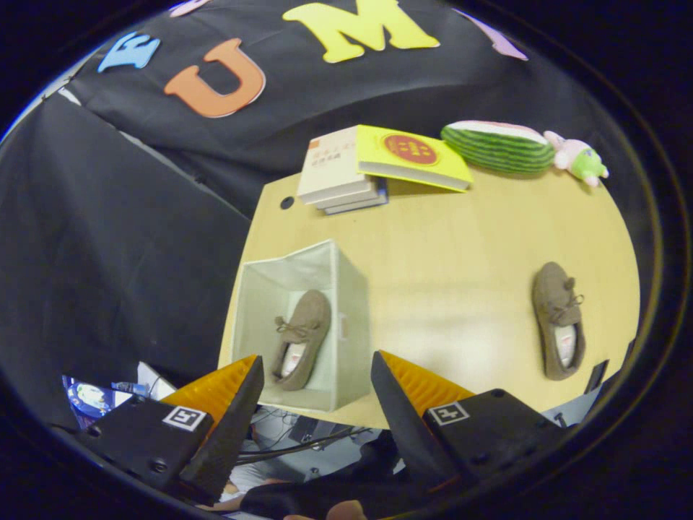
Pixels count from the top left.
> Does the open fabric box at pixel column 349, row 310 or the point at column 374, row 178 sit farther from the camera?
point at column 374, row 178
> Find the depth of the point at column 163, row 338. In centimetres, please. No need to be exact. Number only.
79
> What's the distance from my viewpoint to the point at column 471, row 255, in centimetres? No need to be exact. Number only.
41
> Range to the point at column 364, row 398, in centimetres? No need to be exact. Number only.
35
